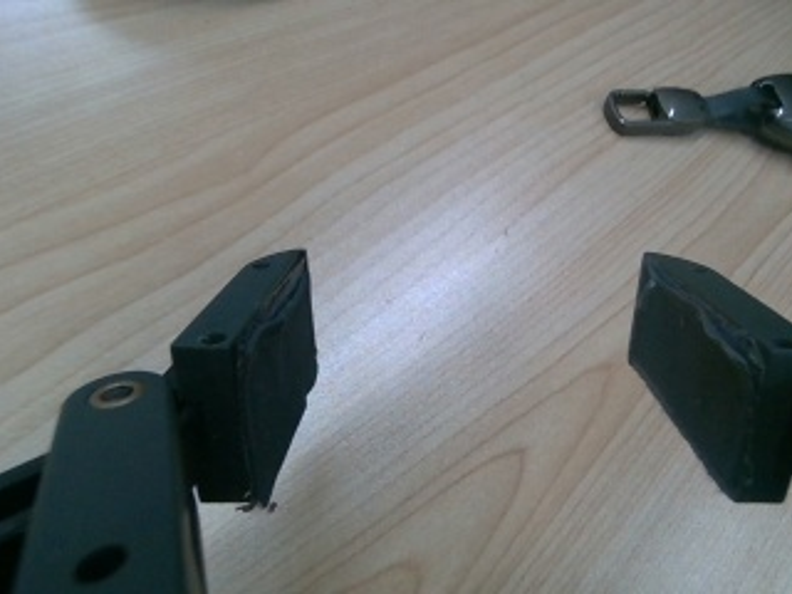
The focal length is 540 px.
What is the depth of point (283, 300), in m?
0.091
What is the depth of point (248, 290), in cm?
8.8
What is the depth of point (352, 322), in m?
0.153
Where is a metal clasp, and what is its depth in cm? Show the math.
Location: (679, 115)
Opposite edges: (605, 111), (706, 111)
Apparent span = 706 - 605 = 101 px
Actual span ≈ 4.3 cm
Depth = focal length * actual span / apparent span = 540 * 4.3 / 101 = 23.0 cm
